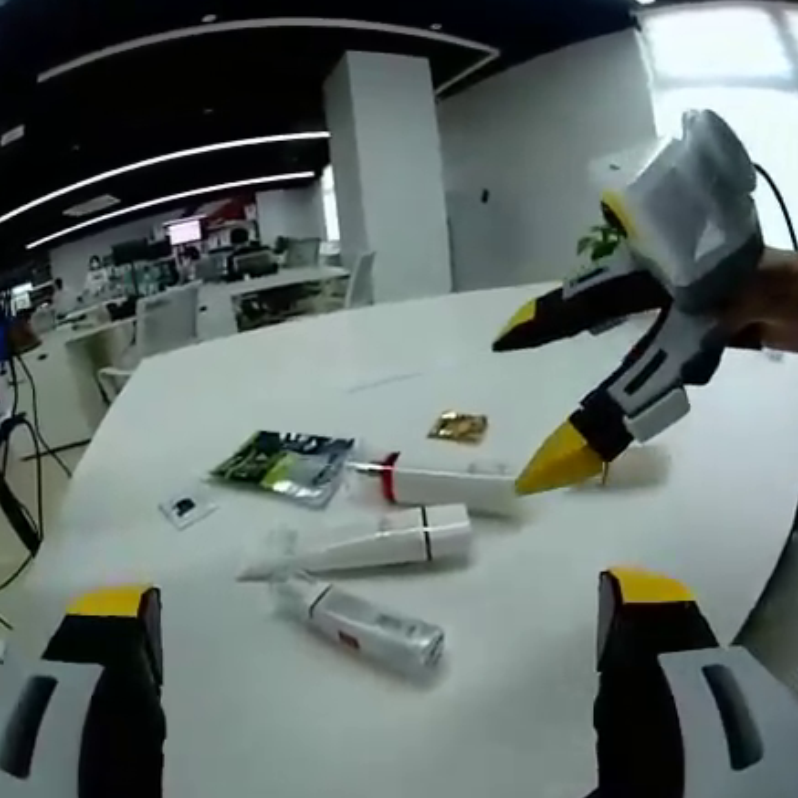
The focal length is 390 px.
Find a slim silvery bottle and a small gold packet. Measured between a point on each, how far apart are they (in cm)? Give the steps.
Slim silvery bottle: at (366, 627), depth: about 20.9 cm
Small gold packet: at (457, 426), depth: about 46.8 cm
Gap in the image plane: about 15.1 cm
Depth gap = 46.8 - 20.9 = 25.9 cm
Straight-line distance = sqrt(gap in the image plane^2 + depth gap^2) = sqrt(15.1^2 + 25.9^2) = 30.0 cm
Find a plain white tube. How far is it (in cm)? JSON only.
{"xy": [369, 545], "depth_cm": 28.0}
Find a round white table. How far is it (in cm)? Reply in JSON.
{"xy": [552, 696], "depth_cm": 16.4}
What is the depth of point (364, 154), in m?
2.566
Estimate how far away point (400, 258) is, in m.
2.991
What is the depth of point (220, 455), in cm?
46.5
